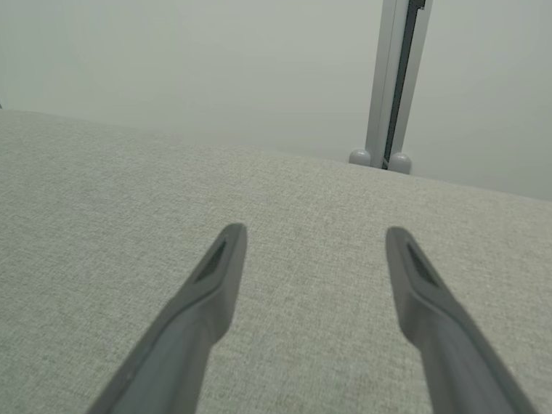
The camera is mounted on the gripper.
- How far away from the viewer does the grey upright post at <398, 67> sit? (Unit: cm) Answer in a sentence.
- From the viewpoint of this photo, the grey upright post at <398, 67> is 53.3 centimeters away.
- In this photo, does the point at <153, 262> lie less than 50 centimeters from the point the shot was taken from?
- yes
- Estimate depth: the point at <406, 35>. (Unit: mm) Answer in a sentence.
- The distance from the camera to the point at <406, 35> is 505 millimeters.
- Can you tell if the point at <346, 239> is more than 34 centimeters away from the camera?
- no
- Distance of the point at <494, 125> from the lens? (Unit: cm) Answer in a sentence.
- The z-distance from the camera to the point at <494, 125> is 51.4 centimeters.
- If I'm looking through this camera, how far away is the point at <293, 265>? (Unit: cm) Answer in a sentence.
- The point at <293, 265> sits 21.2 centimeters from the camera.
